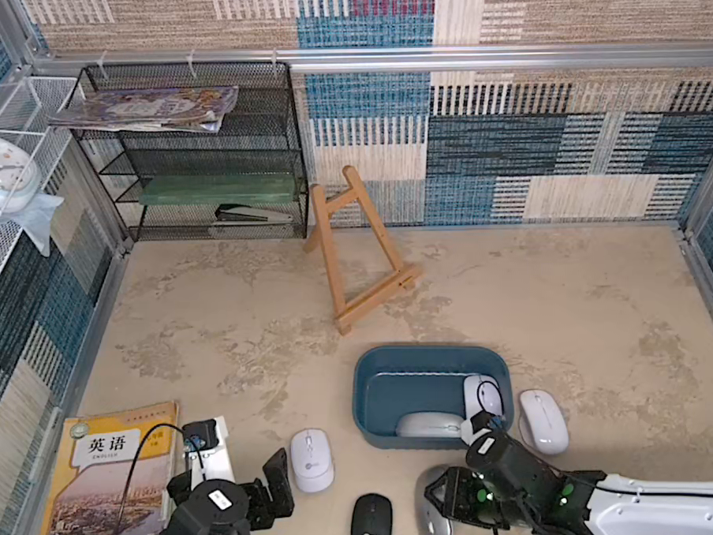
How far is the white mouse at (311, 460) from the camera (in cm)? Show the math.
Actual size ≈ 10.0 cm
Edge pixels: (311, 426), (311, 494)
Size in the image = 494 - 426 = 68 px
Focal length ≈ 600 px
Distance from the camera = focal length · actual size / size in the image = 600 · 10.0 / 68 = 88.2 cm
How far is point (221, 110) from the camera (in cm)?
86.8
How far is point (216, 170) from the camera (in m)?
1.11
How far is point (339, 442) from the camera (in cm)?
92.9
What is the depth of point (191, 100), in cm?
92.0
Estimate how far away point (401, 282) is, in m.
1.08
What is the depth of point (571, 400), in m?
0.98
